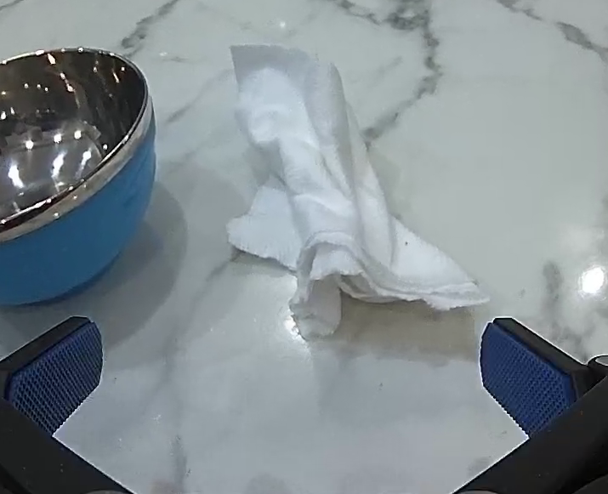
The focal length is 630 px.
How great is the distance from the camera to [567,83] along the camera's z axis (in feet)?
1.10

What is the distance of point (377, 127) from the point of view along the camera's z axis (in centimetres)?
32.3

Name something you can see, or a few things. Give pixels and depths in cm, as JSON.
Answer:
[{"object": "cloth", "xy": [341, 186], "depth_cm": 25.6}]

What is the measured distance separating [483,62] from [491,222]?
0.14 m

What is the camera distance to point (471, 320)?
0.23 meters

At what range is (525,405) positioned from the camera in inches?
4.44

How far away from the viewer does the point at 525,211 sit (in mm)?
269

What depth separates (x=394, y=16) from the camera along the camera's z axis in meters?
0.41

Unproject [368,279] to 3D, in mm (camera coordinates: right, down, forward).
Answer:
(21, 11, 208)

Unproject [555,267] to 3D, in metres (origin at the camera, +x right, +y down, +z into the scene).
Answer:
(0.102, 0.010, 0.246)

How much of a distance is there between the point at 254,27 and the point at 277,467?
0.31 metres

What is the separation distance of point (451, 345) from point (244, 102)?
0.480 feet

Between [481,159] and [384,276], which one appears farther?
[481,159]

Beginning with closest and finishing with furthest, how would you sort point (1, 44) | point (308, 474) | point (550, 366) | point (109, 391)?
point (550, 366), point (308, 474), point (109, 391), point (1, 44)

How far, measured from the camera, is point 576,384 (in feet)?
0.31

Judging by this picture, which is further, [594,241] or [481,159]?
[481,159]

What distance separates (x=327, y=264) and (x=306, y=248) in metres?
0.02

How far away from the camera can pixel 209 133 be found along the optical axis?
0.33 metres
